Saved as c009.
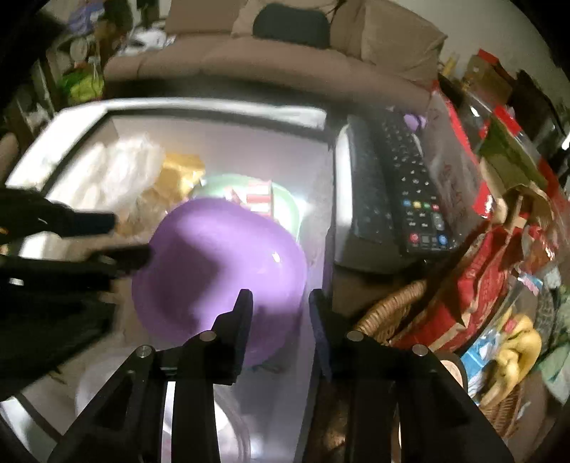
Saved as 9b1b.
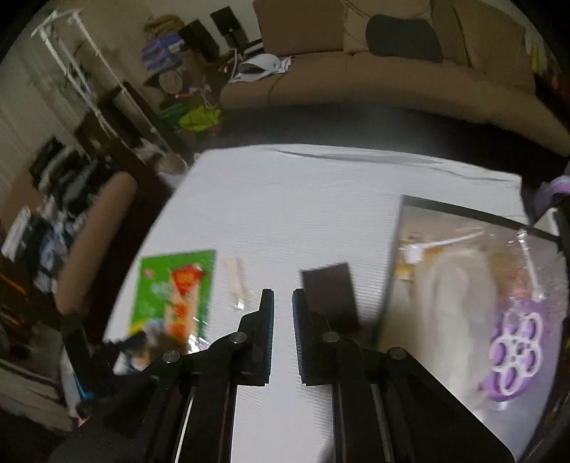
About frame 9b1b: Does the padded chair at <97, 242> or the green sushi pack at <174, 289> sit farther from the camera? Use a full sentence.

Of the two, the padded chair at <97, 242> and the green sushi pack at <174, 289>, the farther is the padded chair.

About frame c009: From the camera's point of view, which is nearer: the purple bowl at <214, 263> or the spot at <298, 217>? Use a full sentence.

Of the purple bowl at <214, 263> and the spot at <298, 217>, the lower depth value goes to the purple bowl at <214, 263>.

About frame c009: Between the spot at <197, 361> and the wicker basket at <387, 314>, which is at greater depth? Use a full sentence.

As for the spot at <197, 361> and the wicker basket at <387, 314>, the farther away is the wicker basket at <387, 314>.

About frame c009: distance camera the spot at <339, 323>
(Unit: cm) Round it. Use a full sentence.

Measured from the camera, the spot at <339, 323> is 9 cm away.

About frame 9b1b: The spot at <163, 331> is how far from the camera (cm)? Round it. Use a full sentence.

The range from the camera to the spot at <163, 331> is 32 cm.

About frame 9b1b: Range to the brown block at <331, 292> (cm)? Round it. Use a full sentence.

The brown block at <331, 292> is at a depth of 28 cm.

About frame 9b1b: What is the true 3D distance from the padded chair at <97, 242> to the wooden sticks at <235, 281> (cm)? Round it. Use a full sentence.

distance from the padded chair at <97, 242> to the wooden sticks at <235, 281> is roughly 73 cm

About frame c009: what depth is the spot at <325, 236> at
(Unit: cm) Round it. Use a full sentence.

From where the picture was taken, the spot at <325, 236> is about 15 cm away.

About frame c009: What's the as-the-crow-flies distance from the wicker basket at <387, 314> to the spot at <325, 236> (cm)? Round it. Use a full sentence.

Measured in 3D, the distance from the wicker basket at <387, 314> to the spot at <325, 236> is 9 cm.

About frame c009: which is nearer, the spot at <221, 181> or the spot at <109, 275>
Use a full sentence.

When the spot at <221, 181> and the spot at <109, 275> are compared by distance to the camera, the closer is the spot at <109, 275>.

